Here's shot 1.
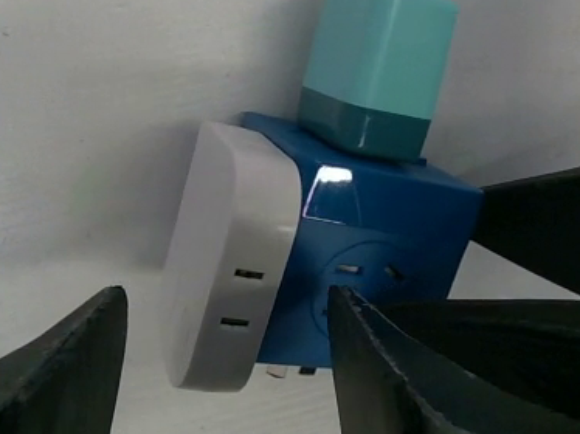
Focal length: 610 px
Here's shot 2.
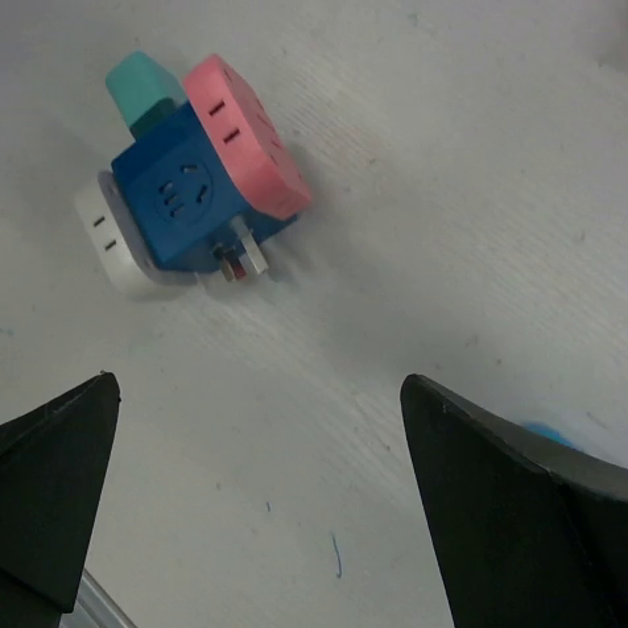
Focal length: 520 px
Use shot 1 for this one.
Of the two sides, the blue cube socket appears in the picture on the right.
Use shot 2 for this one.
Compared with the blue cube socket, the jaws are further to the right in the image.
